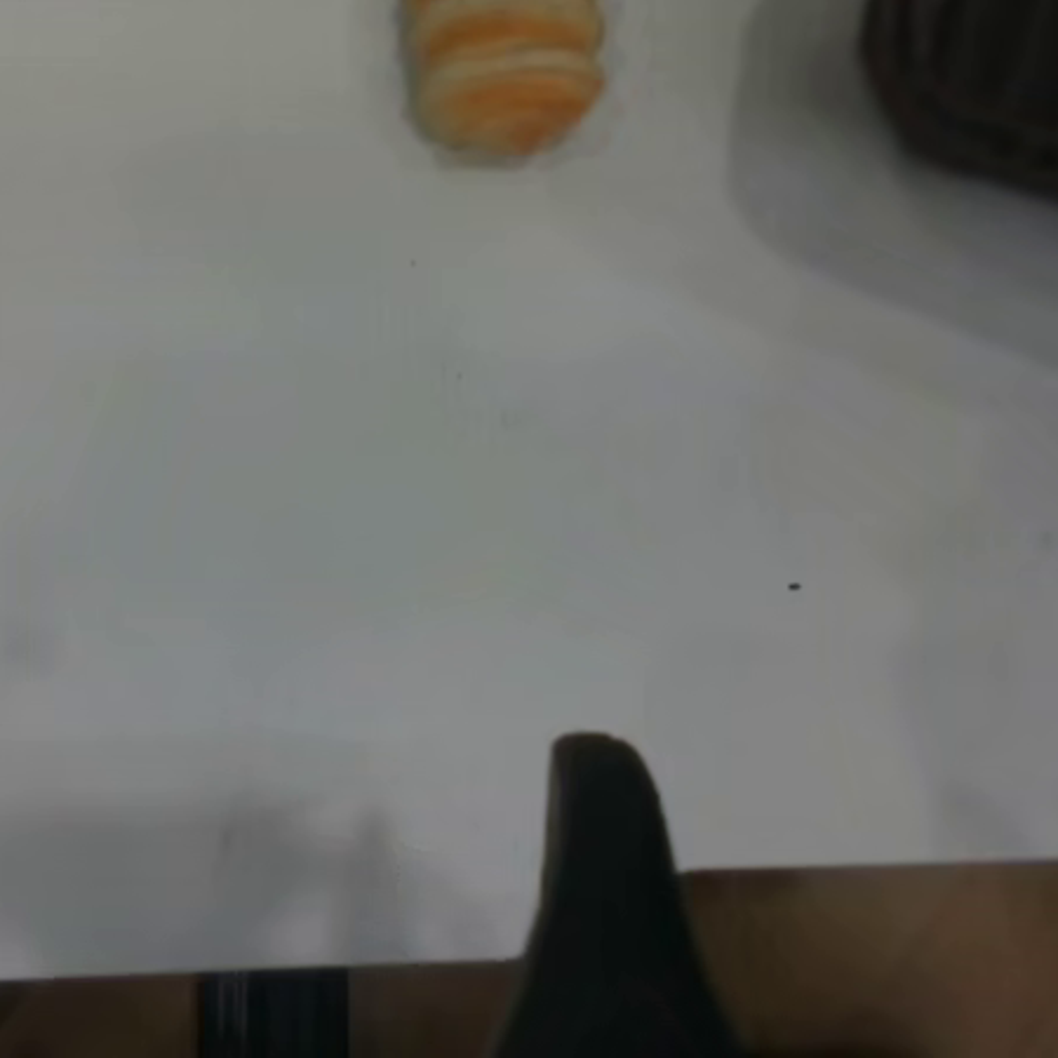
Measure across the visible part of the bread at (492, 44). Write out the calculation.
Real span ≈ 6.6 cm
Opposite edges: (403, 44), (603, 44)
Span in the image = 603 - 403 = 200 px
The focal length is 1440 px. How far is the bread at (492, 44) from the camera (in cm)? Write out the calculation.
Depth = focal length × real span / span in the image = 1440 × 6.6 / 200 = 47.5 cm
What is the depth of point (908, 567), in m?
0.474
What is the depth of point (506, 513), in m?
0.465
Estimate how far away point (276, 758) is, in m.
0.444
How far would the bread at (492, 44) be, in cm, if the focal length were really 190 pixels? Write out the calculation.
Depth = focal length × real span / span in the image = 190 × 6.6 / 200 = 6.3 cm
